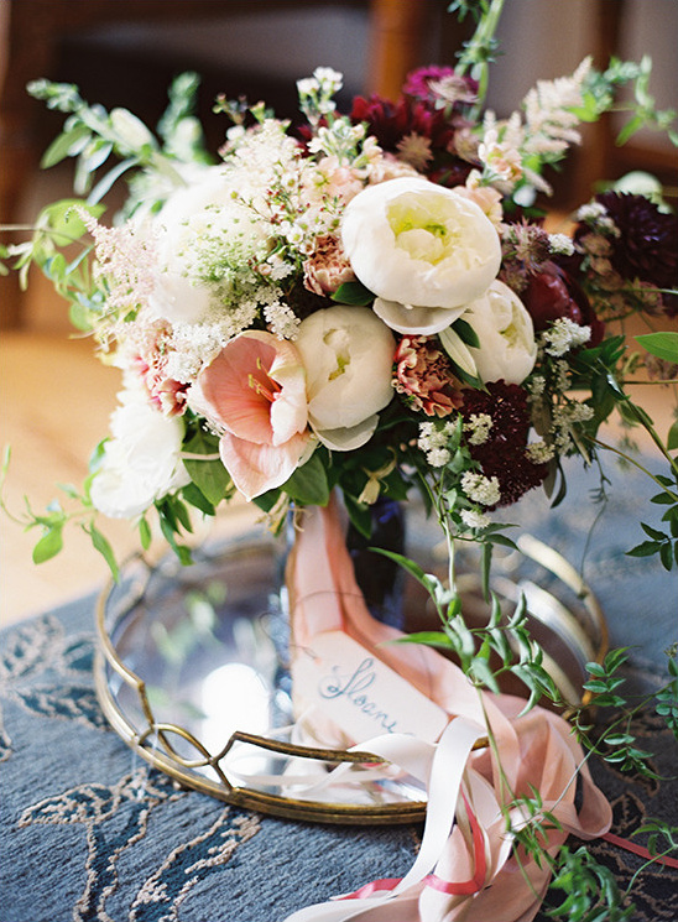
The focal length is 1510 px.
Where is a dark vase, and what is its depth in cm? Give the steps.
Position in the image: (380, 566)
Edge pixels: (379, 498), (384, 623)
Size in the image = sqrt((384 - 379)**2 + (623 - 498)**2) = 125 px
Actual size ~ 9.2 cm
Depth = focal length * actual size / size in the image = 1510 * 9.2 / 125 = 111.1 cm
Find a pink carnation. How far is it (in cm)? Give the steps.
Position in the image: (158, 374)
Edge pixels: (149, 328), (172, 415)
Size in the image = sqrt((172 - 149)**2 + (415 - 328)**2) = 90 px
Actual size ~ 5.7 cm
Depth = focal length * actual size / size in the image = 1510 * 5.7 / 90 = 95.6 cm
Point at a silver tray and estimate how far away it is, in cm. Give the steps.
Position in the image: (240, 677)
Edge pixels: (99, 692), (604, 647)
Size in the image = sqrt((604 - 99)**2 + (692 - 647)**2) = 507 px
Actual size ~ 37.4 cm
Depth = focal length * actual size / size in the image = 1510 * 37.4 / 507 = 111.4 cm
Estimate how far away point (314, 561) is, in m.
1.09
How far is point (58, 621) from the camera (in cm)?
124.0
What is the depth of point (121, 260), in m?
0.94
